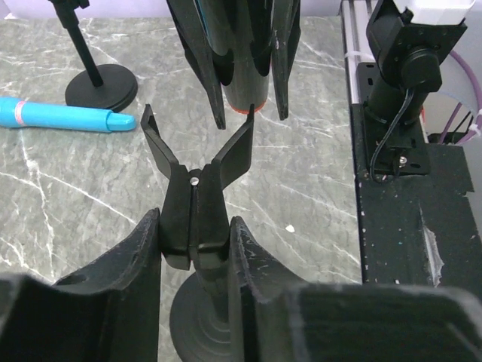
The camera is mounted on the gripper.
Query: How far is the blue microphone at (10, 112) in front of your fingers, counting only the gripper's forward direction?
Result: Roughly 11.5 inches
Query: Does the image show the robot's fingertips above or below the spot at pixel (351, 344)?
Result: Above
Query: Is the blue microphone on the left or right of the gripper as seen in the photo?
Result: Left
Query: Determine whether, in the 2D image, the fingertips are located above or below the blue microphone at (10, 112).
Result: Below
